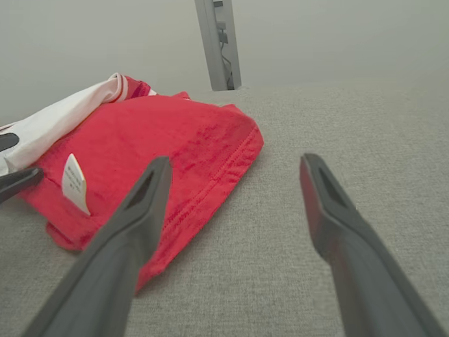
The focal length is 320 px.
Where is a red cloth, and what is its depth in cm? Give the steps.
Position in the image: (140, 129)
Endpoints: (70, 248), (201, 103)
Size in pixels = sqrt((201 - 70)^2 + (248 - 103)^2) = 195 px
Physical size ≈ 13.1 cm
Distance = focal length * physical size / size in pixels = 320 * 13.1 / 195 = 21.5 cm
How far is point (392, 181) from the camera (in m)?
0.230
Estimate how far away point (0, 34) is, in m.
0.691
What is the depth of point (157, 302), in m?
0.178
